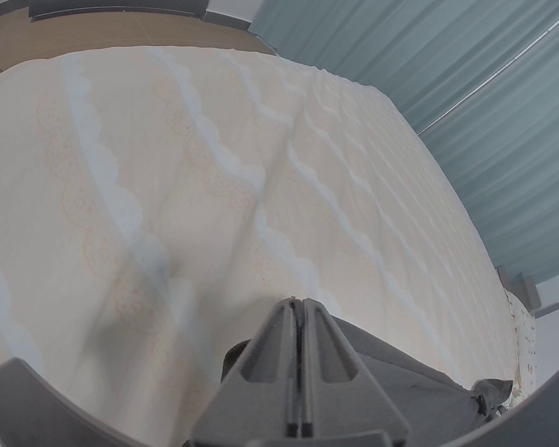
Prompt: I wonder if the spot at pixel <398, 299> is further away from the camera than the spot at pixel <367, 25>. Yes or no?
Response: no

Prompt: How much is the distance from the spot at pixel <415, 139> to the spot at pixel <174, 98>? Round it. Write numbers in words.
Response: ninety-four centimetres

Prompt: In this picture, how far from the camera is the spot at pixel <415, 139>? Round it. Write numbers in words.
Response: seventy-three centimetres

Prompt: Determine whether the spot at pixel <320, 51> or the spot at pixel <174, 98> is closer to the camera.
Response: the spot at pixel <174, 98>

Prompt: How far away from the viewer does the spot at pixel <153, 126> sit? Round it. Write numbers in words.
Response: eleven centimetres

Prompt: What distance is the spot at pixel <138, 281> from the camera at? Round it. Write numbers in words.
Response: eight centimetres

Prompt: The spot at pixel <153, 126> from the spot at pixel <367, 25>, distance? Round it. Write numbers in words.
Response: one hundred sixty-five centimetres

